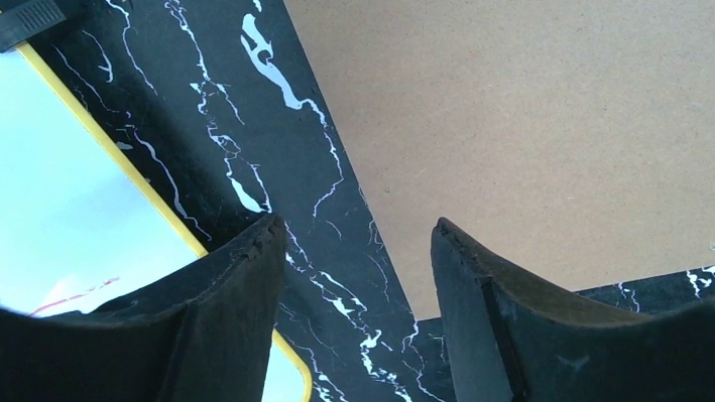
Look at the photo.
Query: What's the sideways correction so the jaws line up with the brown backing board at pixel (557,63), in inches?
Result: For the brown backing board at pixel (557,63): 3.7 inches right.
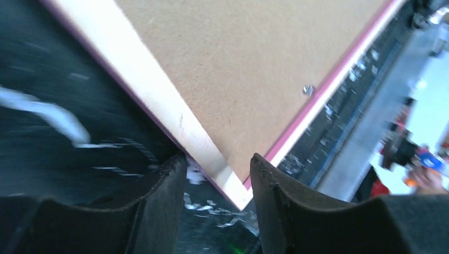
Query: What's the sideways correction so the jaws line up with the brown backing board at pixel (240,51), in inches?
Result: For the brown backing board at pixel (240,51): 0.6 inches right.
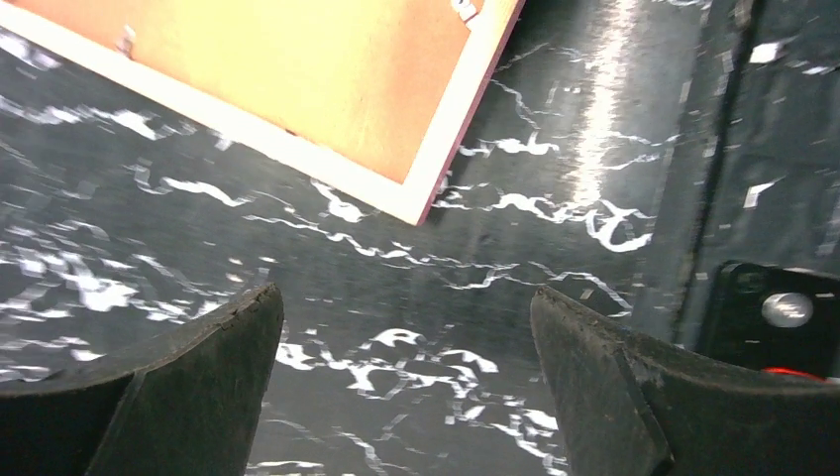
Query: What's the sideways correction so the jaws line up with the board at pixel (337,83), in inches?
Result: For the board at pixel (337,83): 1.6 inches left.
